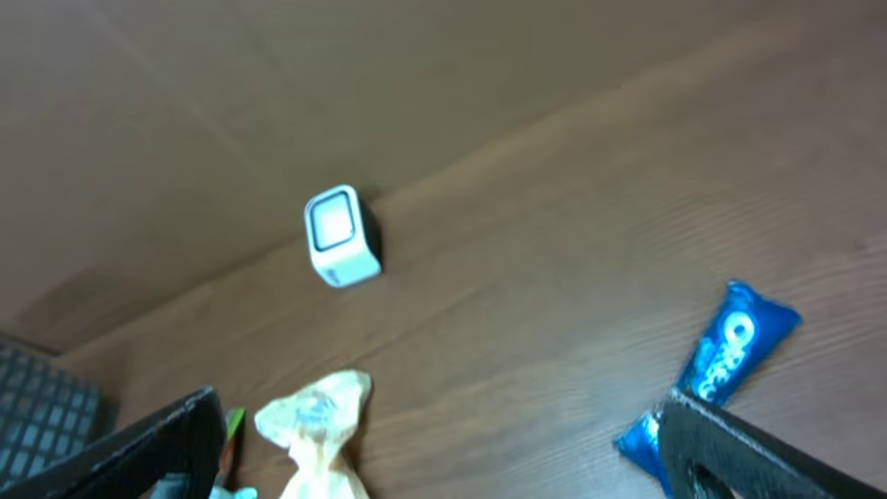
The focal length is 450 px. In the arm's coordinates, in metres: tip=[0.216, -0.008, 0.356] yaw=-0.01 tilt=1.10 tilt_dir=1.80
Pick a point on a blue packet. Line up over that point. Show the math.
Blue packet: pixel (753, 323)
Spot straight below the gripper: below the image
Error right in the image ~ 0.135 m
Error up in the image ~ 0.140 m
Image right, in the arm's axes = (cos(yaw), sin(yaw)) = (cos(-0.01), sin(-0.01)) = (1.000, -0.010)
Image up, in the arm's axes = (-sin(yaw), cos(yaw)) = (0.010, 1.000)
Move = error right * image right + error up * image up = 0.135 * (1.000, -0.010) + 0.140 * (0.010, 1.000) = (0.136, 0.139) m
Goal = tip + move = (0.216, -0.008) + (0.136, 0.139) = (0.352, 0.131) m
Length of the move = sqrt(0.136**2 + 0.139**2) = 0.194 m
Lined up before the move (within 0.02 m)? 0.194 >= 0.02, so no
